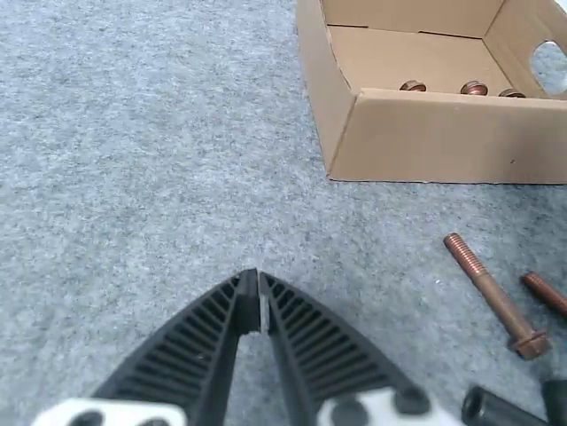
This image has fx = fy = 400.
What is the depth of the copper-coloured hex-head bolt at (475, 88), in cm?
28.8
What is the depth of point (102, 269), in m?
0.198
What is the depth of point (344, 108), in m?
0.218
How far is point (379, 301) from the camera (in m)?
0.211
